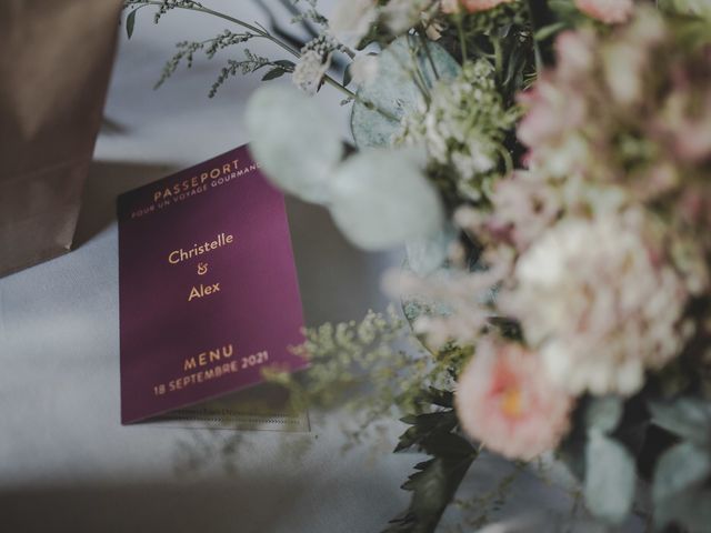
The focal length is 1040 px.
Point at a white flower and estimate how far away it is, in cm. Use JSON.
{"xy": [598, 304], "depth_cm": 36.3}
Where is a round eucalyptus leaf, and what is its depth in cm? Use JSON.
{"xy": [293, 141], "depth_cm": 41.2}
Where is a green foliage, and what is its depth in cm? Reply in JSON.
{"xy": [398, 89], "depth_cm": 51.5}
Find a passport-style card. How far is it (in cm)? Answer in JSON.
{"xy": [204, 287], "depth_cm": 55.2}
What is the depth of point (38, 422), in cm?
56.4
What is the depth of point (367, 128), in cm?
54.9
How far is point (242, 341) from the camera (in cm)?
52.2
